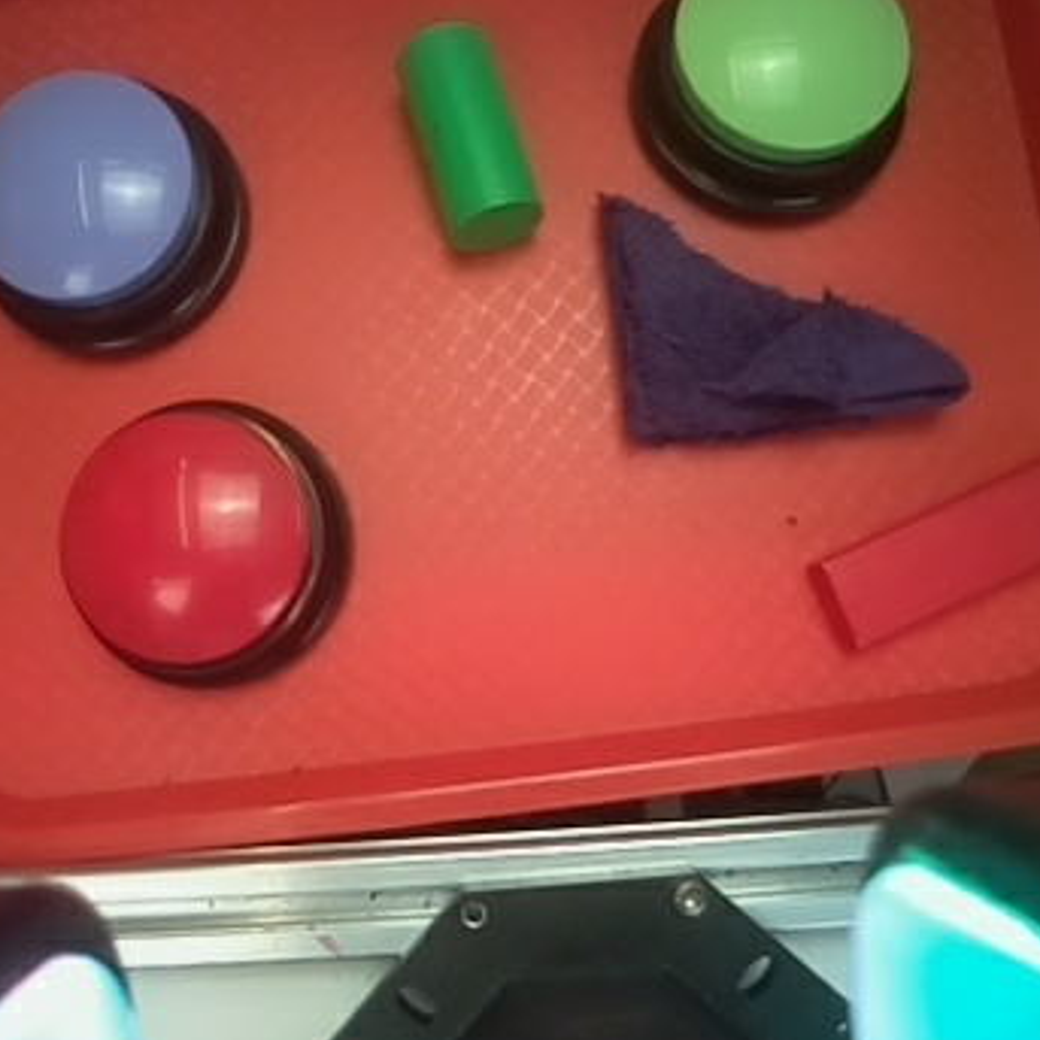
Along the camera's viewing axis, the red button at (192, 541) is 27.8 cm out.
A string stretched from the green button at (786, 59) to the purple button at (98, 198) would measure 21.2 cm.
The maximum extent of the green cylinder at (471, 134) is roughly 7.1 cm.
